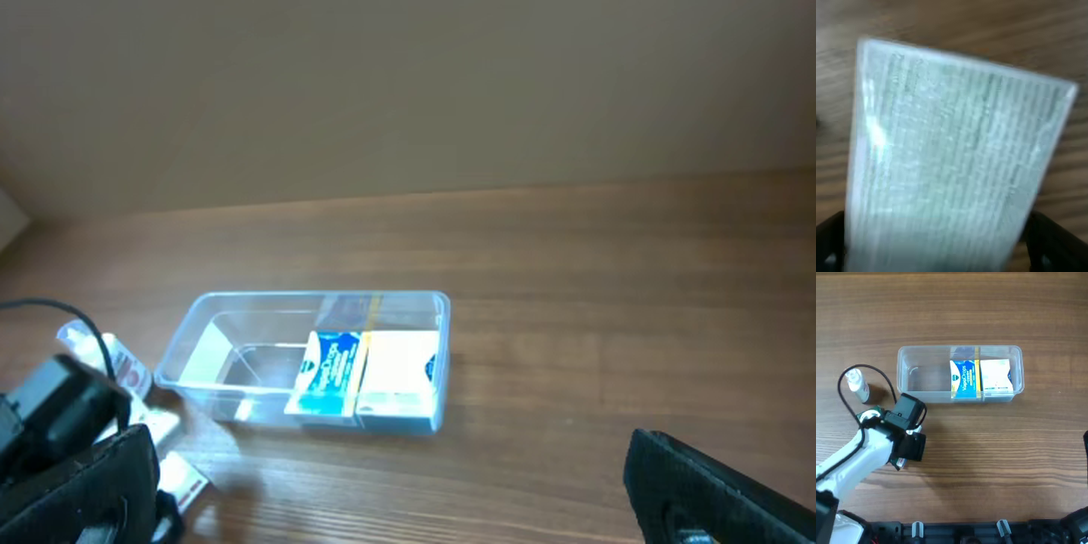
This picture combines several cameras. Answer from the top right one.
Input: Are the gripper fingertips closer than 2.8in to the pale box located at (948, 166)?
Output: yes
